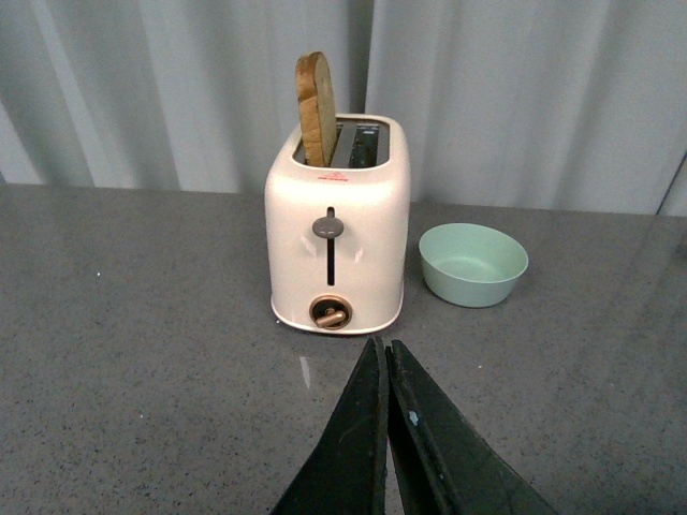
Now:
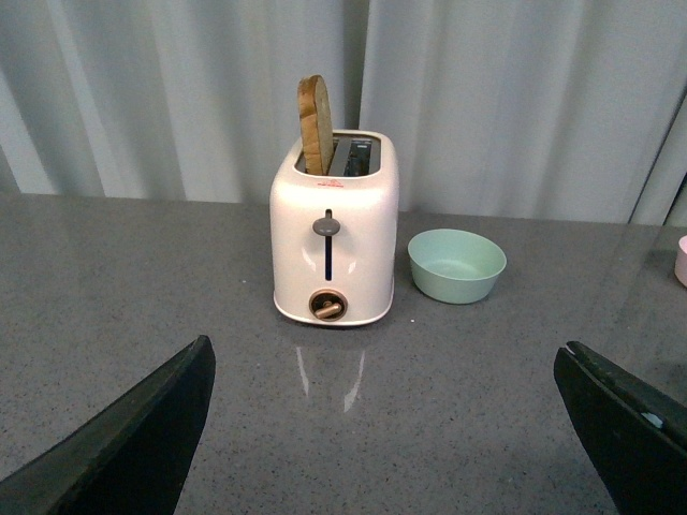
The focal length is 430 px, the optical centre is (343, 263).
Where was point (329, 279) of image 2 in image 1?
[331, 284]
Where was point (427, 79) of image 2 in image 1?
[440, 57]
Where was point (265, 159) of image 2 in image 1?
[264, 146]
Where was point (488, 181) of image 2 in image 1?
[505, 169]
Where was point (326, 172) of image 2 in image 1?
[329, 162]
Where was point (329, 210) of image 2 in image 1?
[331, 208]
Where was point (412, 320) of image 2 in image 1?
[424, 326]
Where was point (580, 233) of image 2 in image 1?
[604, 225]
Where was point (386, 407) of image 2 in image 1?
hidden
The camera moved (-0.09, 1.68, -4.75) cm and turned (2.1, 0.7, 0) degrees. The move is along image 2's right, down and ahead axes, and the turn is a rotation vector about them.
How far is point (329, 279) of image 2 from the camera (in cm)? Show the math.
Match in image 1: (331, 284)
Lens distortion: small
Corrected for the turn = (331, 284) rotated by (-2.1, -0.7, 0) degrees = (326, 300)
Disparity in y = 300 - 279 = 21 px
Pixels from centre = 300 - 263 = 37 px
Depth = (focal length · move down - pixels from centre · move ahead) / disparity = (430 · 1.68 - 37 · (-4.75)) / 21 = (722.4 - (-175.75)) / 21 = 898.15 / 21 = 42.8 cm
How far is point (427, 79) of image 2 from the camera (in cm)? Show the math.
Match in image 1: (440, 57)
Lens distortion: small
Corrected for the turn = (440, 57) rotated by (-2.1, -0.7, 0) degrees = (433, 77)
Disparity in x = 433 - 427 = 6 px, too small to triangulate
Depth ≈ 63.2 cm
